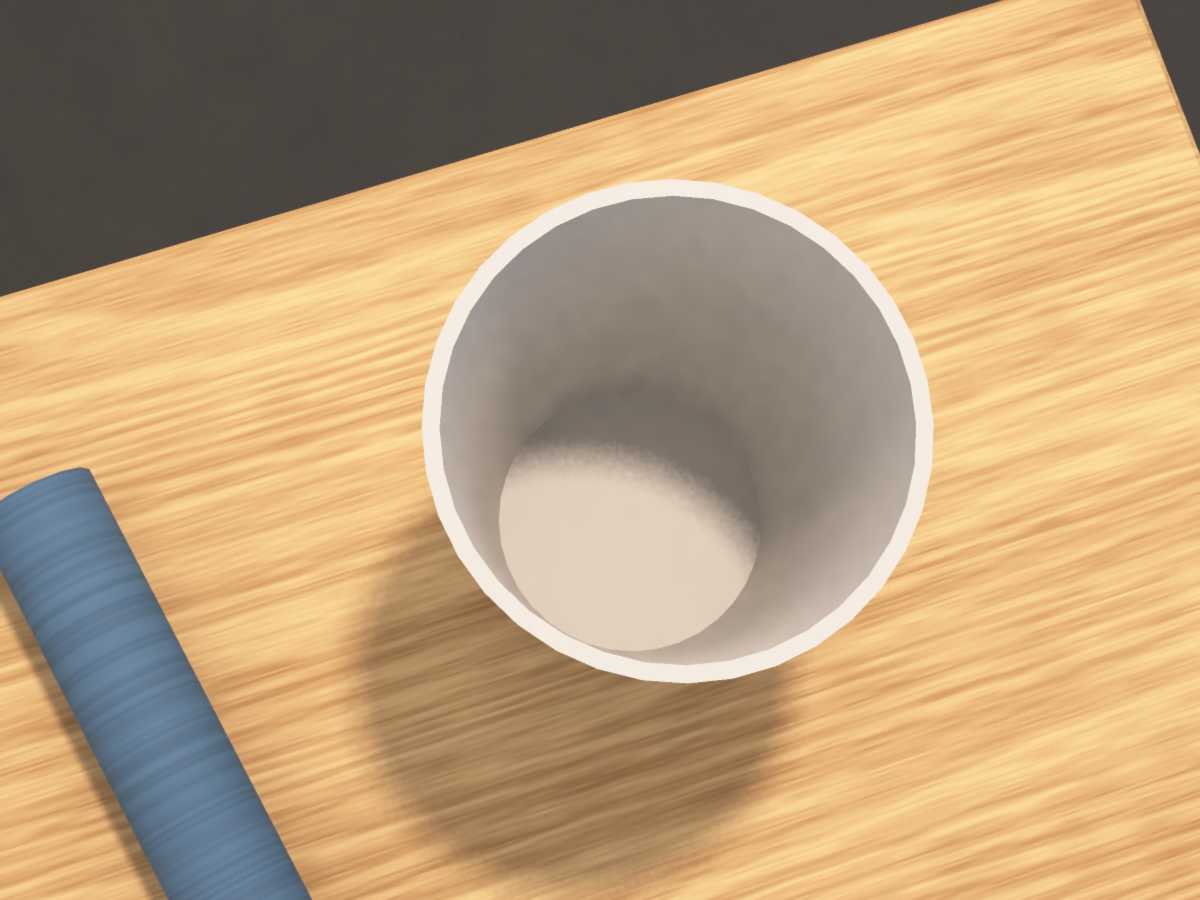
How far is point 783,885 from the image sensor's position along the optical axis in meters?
0.494

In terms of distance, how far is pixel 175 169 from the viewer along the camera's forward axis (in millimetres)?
1467

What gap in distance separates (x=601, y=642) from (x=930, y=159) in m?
0.131

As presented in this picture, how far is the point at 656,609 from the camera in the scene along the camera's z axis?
49.9cm

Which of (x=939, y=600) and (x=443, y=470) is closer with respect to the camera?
(x=443, y=470)

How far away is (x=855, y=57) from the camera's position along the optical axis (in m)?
0.530

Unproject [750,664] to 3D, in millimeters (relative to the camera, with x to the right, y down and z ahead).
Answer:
(25, 36, 400)

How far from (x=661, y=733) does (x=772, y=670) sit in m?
0.027

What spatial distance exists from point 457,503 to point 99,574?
0.098 m

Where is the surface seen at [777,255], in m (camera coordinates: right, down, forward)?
(0.032, -0.035, 0.427)

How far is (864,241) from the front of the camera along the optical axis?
20.57 inches

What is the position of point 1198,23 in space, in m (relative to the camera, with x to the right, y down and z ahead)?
(0.386, -0.275, 1.536)

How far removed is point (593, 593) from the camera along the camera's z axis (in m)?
0.499

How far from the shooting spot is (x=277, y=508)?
0.501 metres

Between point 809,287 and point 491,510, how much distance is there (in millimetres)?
92

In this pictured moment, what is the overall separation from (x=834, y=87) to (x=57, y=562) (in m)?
0.198

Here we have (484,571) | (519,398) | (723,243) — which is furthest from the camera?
(519,398)

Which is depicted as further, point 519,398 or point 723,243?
point 519,398

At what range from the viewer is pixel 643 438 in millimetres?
506

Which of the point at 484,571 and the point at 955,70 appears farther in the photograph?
the point at 955,70

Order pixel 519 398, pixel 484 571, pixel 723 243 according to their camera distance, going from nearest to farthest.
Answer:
pixel 484 571 < pixel 723 243 < pixel 519 398

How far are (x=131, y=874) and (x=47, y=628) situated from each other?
0.055 meters

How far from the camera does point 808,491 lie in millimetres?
471
